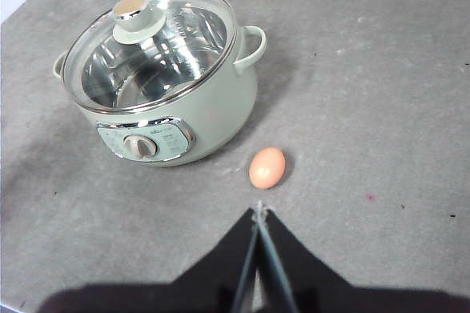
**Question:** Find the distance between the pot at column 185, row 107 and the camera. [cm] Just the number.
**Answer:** 42.2

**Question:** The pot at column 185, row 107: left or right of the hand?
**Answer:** left

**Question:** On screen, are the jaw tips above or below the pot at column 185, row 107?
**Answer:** below

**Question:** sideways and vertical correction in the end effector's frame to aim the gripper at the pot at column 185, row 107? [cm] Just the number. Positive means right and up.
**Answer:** [-9.0, -3.8]

